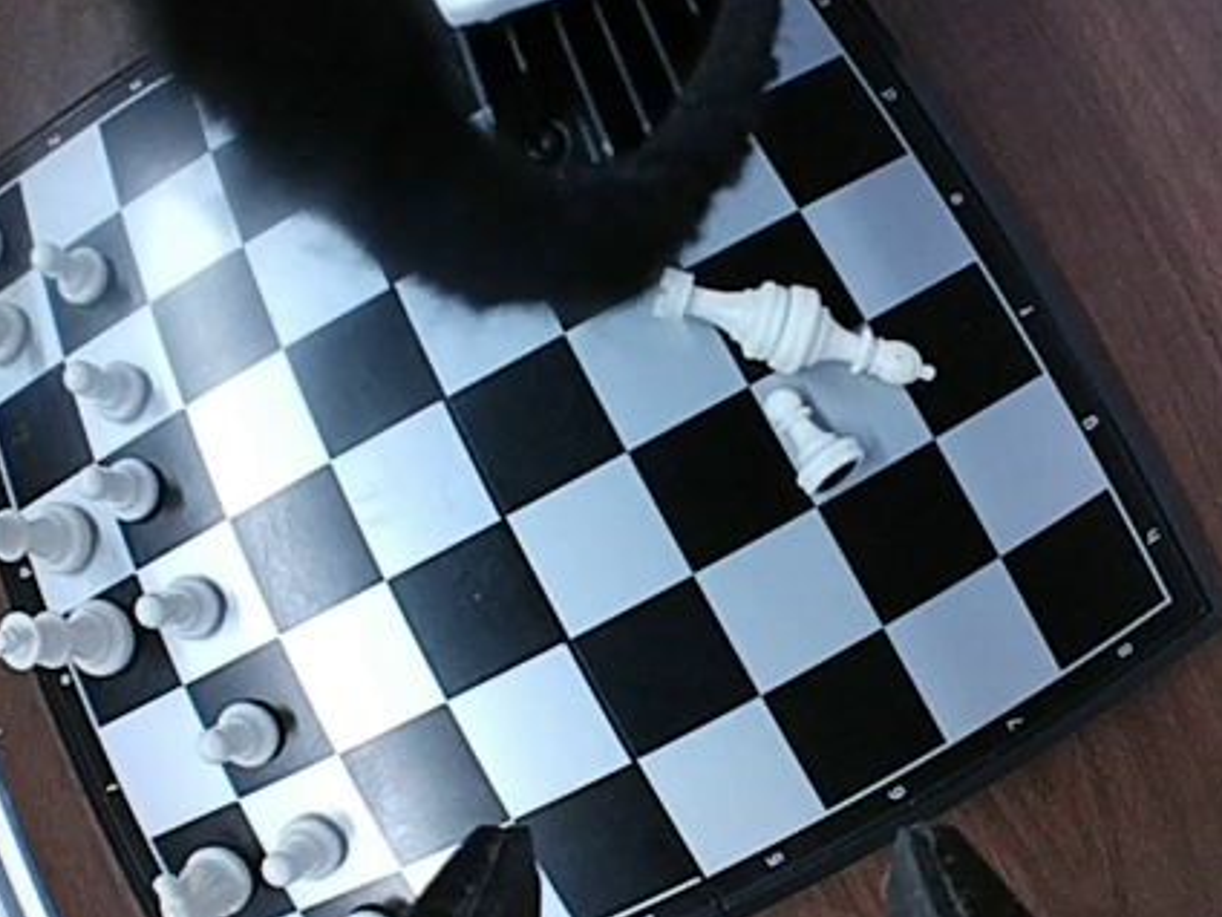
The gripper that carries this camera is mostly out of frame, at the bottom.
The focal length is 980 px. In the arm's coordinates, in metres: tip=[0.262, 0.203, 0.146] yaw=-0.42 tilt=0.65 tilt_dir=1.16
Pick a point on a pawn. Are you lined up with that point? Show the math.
Pawn: pixel (309, 852)
Spot straight below the gripper: (717, 728)
Gap right in the picture ≈ -0.097 m
Gap up in the picture ≈ -0.033 m
Picture right, in the arm's axes = (cos(yaw), sin(yaw)) = (cos(-0.42), sin(-0.42)) = (0.913, -0.408)
Picture up, in the arm's axes = (-sin(yaw), cos(yaw)) = (0.408, 0.913)
Move = gap right × picture right + gap up × picture up = -0.097 × (0.913, -0.408) + (-0.033) × (0.408, 0.913) = (-0.102, 0.009) m
Goal = tip + move = (0.262, 0.203) + (-0.102, 0.009) = (0.160, 0.212) m
Distance to move = √((-0.102)² + 0.009²) = 0.102 m
Lined up (within 0.02 m)? 0.102 ≥ 0.02, so no
